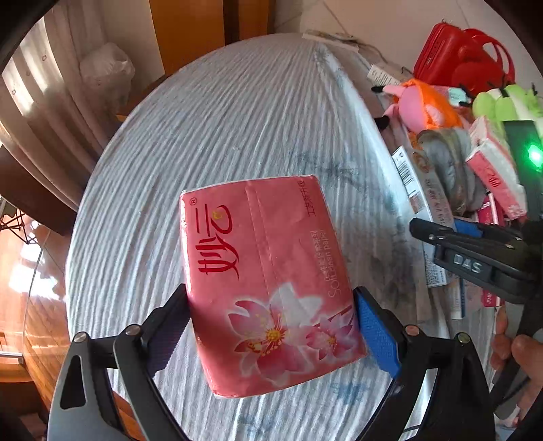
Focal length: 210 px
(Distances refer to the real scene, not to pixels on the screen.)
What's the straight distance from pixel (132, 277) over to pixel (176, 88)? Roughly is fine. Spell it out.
Two hundred seventy-six millimetres
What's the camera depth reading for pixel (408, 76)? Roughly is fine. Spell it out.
Two hundred ninety-nine millimetres
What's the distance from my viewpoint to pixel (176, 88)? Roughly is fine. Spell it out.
Two hundred forty-five millimetres
